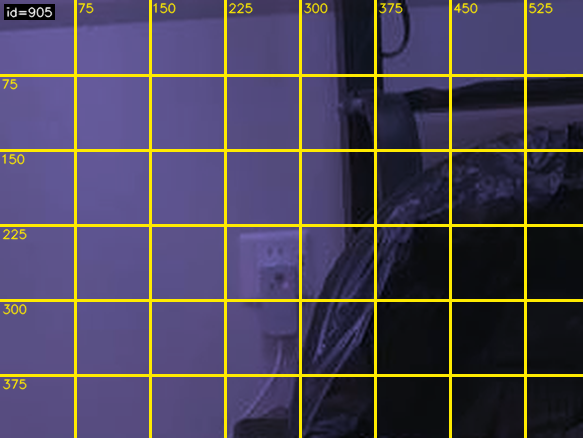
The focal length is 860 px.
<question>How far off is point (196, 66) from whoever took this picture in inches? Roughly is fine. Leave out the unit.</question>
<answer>39</answer>
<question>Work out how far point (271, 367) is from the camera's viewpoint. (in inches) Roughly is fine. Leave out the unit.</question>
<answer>41</answer>
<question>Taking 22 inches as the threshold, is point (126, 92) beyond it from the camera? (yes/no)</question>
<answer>yes</answer>
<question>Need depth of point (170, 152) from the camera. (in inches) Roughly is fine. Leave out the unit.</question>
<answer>40</answer>
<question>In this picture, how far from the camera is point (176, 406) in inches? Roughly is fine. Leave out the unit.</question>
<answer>41</answer>
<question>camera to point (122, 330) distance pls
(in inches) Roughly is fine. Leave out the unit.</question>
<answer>40</answer>
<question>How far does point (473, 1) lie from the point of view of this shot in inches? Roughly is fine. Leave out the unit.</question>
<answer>41</answer>
